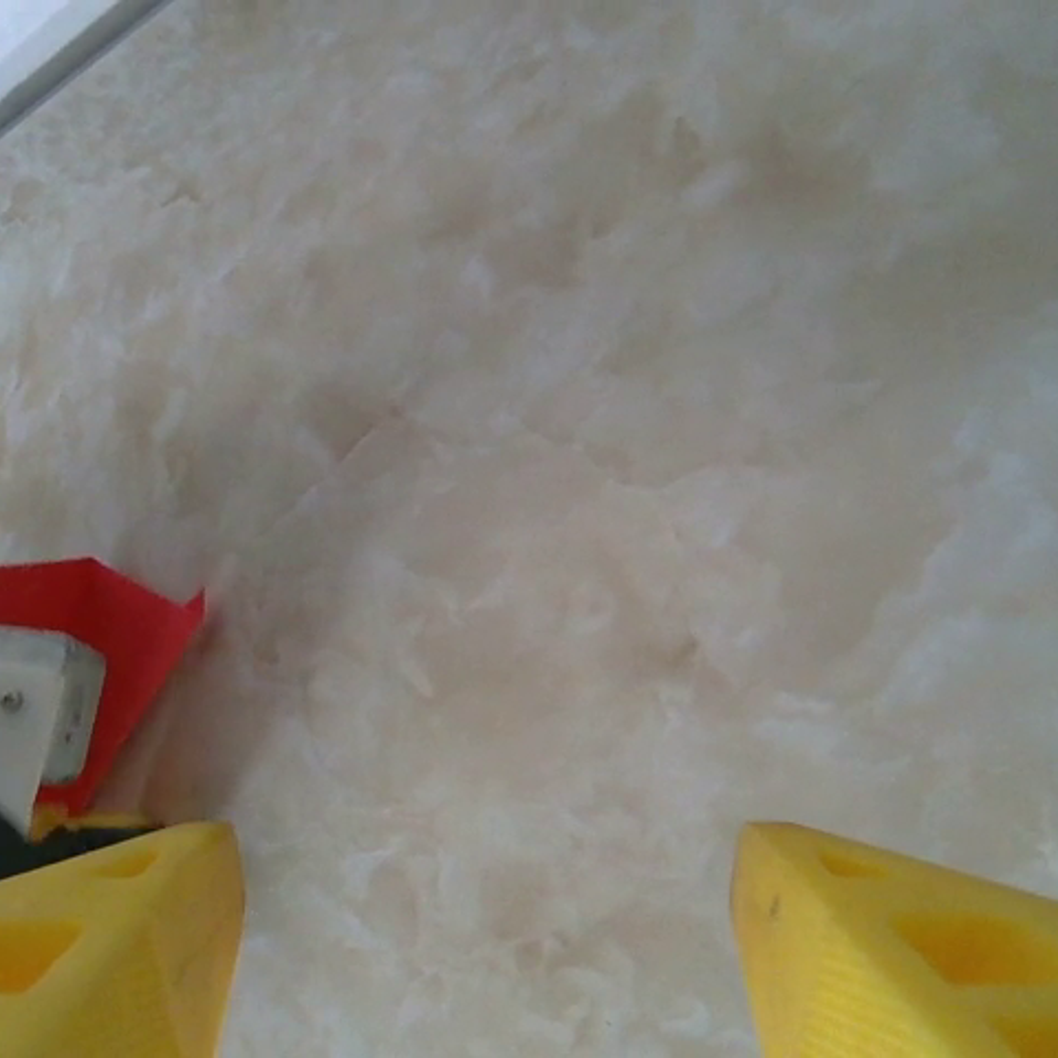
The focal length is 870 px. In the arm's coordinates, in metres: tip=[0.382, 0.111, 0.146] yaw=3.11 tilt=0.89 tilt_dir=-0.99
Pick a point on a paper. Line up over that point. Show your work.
Paper: at (109, 618)
Spot straight below the gripper: (819, 799)
Error right in the image ≈ -0.243 m
Error up in the image ≈ 0.060 m
Image right, in the arm's axes = (cos(yaw), sin(yaw)) = (cos(3.11), sin(3.11)) = (-1.000, 0.032)
Image up, in the arm's axes = (-sin(yaw), cos(yaw)) = (-0.032, -1.000)
Move = error right · image right + error up · image up = -0.243 · (-1.000, 0.032) + 0.060 · (-0.032, -1.000) = (0.241, -0.068) m
Target = tip + move = (0.382, 0.111) + (0.241, -0.068) = (0.623, 0.043) m
Length of the move = √(0.241² + (-0.068)²) = 0.250 m
Lined up before moving (within 0.02 m)? 0.250 ≥ 0.02, so no
